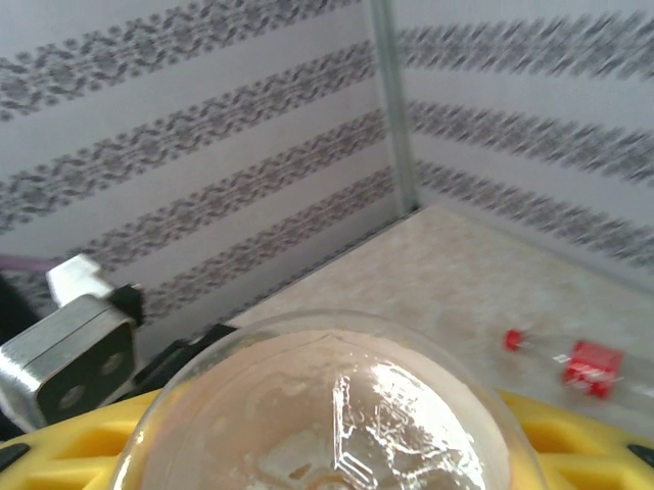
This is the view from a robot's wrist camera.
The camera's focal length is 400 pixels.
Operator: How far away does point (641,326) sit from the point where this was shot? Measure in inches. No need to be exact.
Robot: 22 inches or so.
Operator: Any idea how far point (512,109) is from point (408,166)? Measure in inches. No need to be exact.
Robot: About 12 inches, straight-line.
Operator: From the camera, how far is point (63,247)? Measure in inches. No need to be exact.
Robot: It's roughly 25 inches from the lens.
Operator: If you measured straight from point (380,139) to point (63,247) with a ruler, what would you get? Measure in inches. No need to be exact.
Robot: Close to 25 inches.
